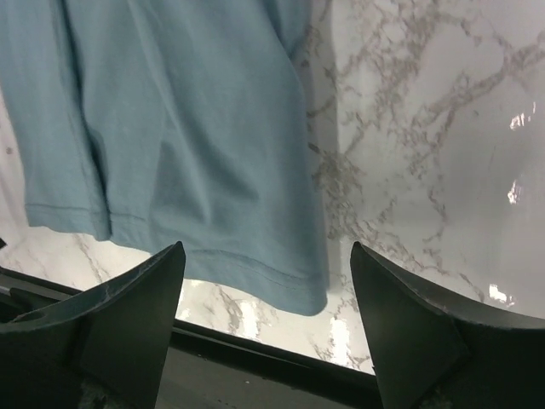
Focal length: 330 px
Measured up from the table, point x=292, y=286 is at 1.6cm.
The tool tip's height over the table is 3.6cm.
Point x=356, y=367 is 0.0cm above the table.
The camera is 15.2cm above the table.
